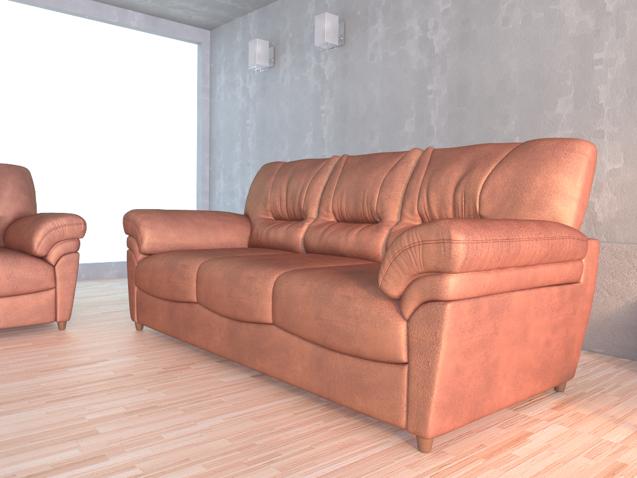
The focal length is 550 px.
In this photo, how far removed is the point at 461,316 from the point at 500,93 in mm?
2145

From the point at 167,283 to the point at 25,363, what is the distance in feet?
2.19

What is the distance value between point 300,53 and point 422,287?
3525mm

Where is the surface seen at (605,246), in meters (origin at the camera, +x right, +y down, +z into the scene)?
(1.37, 0.04, 2.63)

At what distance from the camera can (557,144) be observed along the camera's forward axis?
6.70 ft

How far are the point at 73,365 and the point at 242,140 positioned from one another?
3285 millimetres

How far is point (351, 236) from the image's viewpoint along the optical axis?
253 centimetres

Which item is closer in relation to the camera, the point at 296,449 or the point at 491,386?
the point at 296,449

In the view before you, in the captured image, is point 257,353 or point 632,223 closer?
point 257,353

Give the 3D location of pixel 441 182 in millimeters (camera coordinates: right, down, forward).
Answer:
(513, -238, 2303)

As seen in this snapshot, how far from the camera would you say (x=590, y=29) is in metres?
2.83

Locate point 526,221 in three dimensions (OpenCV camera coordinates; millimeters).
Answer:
(636, -54, 1686)

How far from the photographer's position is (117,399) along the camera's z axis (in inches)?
75.5

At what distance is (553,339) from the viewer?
6.17 feet

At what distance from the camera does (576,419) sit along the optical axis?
1.81 meters

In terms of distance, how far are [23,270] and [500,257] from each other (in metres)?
2.35

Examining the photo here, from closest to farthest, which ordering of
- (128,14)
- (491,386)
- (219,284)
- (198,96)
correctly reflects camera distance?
(491,386) → (219,284) → (128,14) → (198,96)

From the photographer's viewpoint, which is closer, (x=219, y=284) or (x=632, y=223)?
(x=219, y=284)

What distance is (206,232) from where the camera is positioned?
3064 mm

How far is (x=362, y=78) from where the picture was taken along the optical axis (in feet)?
13.3

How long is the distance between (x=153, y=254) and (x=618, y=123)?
242cm

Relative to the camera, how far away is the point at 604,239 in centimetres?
280

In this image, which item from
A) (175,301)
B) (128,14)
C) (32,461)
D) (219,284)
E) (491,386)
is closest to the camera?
(32,461)
